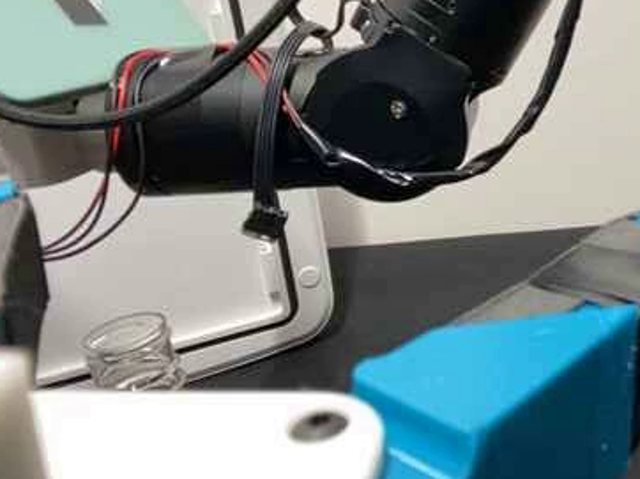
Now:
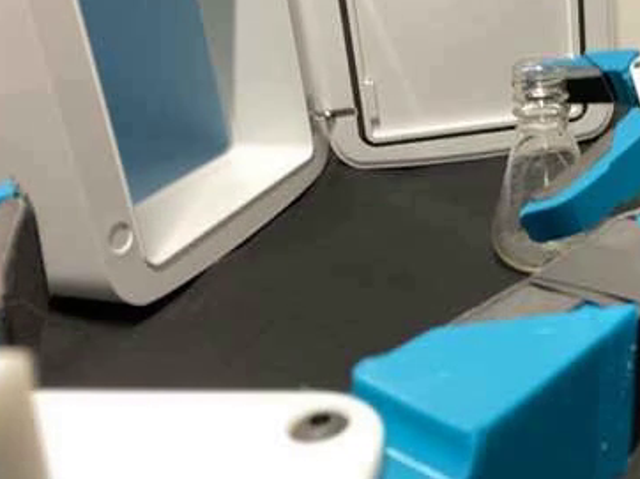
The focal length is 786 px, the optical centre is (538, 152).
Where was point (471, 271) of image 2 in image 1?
out of view
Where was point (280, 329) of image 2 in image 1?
out of view
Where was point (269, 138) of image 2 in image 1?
out of view
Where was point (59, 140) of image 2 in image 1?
out of view
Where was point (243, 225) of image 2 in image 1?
out of view
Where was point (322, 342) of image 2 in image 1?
out of view
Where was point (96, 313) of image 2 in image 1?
out of view
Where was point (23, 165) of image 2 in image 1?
out of view
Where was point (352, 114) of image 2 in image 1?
out of view
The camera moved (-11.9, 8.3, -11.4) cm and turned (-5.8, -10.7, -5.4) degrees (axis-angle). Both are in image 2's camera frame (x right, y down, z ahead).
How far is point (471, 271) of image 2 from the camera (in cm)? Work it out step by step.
Match in image 1: out of view, so can't triangulate
Depth by eye ≈ 52.7 cm
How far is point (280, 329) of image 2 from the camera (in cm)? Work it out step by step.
Match in image 1: out of view, so can't triangulate
Depth by eye ≈ 47.6 cm
